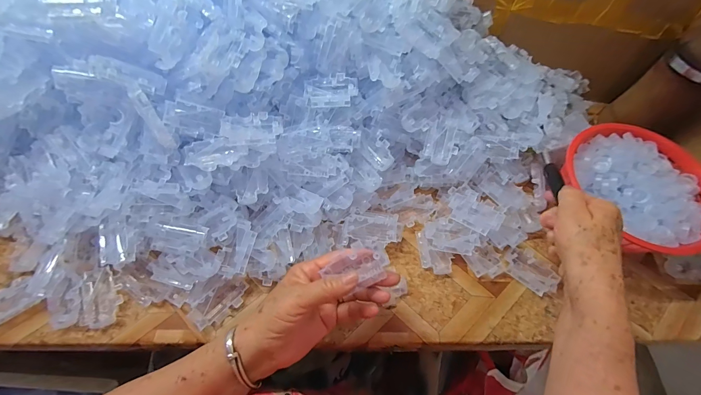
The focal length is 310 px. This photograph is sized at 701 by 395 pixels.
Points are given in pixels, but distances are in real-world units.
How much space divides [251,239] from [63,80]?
252mm

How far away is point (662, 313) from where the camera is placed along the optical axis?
398 mm

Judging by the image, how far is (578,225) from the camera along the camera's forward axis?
299mm

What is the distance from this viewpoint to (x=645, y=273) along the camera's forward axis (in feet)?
1.383

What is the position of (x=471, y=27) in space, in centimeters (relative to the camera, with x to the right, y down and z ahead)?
(18.4, -25.8, 46.6)

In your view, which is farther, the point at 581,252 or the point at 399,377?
the point at 399,377

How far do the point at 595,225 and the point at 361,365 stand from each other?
0.404 metres

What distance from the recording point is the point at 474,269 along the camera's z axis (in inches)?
15.97

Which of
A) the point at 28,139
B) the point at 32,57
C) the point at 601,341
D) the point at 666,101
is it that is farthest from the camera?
the point at 666,101

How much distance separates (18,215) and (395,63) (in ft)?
1.646

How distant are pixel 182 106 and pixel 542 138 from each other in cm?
46.7

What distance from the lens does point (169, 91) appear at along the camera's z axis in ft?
1.179

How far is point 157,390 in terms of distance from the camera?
0.903ft

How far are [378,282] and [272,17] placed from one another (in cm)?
33.4

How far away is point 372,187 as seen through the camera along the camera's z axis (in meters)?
0.406

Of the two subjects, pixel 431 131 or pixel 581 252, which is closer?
pixel 581 252

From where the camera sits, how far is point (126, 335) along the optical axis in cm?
35.8

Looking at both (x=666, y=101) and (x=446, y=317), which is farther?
(x=666, y=101)

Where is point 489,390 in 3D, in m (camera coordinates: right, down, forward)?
(0.367, 0.508, 0.808)

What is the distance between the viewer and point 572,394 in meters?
0.275

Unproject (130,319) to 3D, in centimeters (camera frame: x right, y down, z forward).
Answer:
(-25.9, 14.4, 36.2)

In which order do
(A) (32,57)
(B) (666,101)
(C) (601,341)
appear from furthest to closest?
1. (B) (666,101)
2. (A) (32,57)
3. (C) (601,341)

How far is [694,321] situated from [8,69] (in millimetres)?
861
